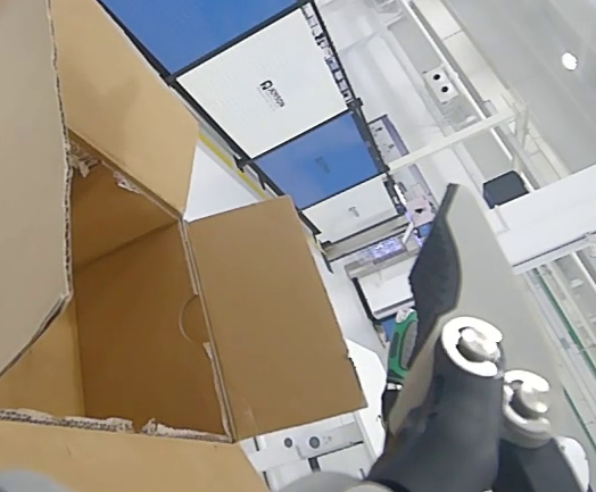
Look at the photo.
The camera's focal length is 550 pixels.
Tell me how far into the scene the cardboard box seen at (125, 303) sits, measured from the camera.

56.9 centimetres

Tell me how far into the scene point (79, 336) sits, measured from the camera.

57.4 centimetres

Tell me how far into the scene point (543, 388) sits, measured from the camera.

9.4 centimetres

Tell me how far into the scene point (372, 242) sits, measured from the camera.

581.9 centimetres

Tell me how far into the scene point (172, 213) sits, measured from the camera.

58.1 centimetres

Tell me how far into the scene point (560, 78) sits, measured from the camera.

698.3 centimetres

